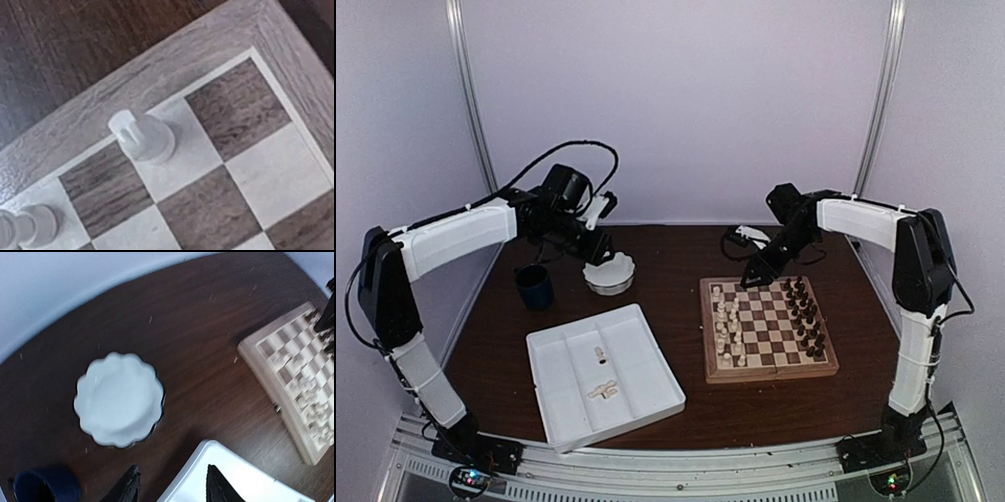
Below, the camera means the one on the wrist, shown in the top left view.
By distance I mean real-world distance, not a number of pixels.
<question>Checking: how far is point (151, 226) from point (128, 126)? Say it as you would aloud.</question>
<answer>Five centimetres.</answer>
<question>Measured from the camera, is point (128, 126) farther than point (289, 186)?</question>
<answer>No.</answer>
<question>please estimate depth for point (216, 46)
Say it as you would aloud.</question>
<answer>Seventeen centimetres.</answer>
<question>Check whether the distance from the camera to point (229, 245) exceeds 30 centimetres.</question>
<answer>No.</answer>
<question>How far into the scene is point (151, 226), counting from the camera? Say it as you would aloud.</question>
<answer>Sixteen centimetres.</answer>
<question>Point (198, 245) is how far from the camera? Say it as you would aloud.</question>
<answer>Sixteen centimetres.</answer>
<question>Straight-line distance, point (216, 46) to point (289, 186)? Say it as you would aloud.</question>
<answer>Six centimetres.</answer>
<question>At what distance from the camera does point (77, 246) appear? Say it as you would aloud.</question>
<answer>Seventeen centimetres.</answer>
